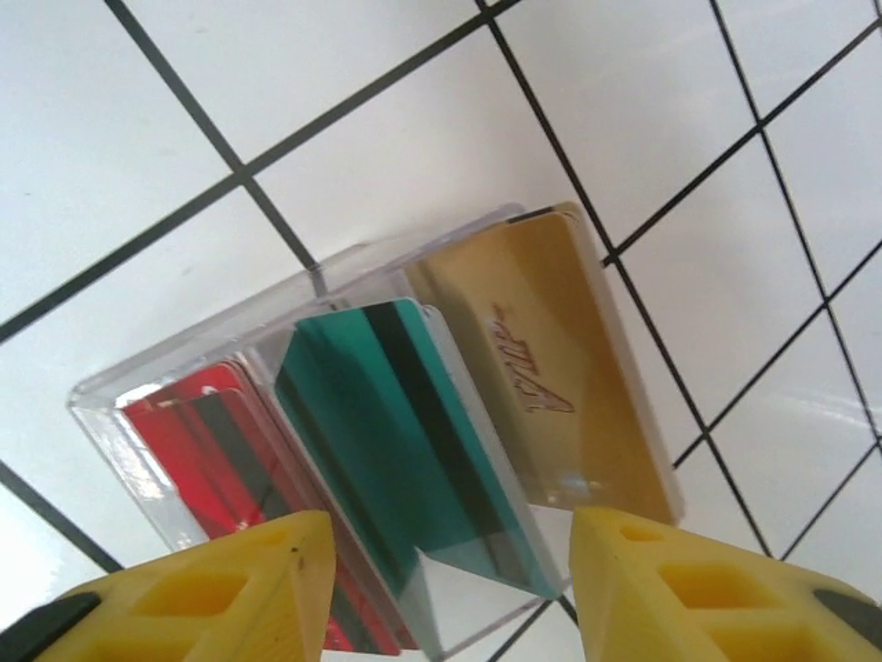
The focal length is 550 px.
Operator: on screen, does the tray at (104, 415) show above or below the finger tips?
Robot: above
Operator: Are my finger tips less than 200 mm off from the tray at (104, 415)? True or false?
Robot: true
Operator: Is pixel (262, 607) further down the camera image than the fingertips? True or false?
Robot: true
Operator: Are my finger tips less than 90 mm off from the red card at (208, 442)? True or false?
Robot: true
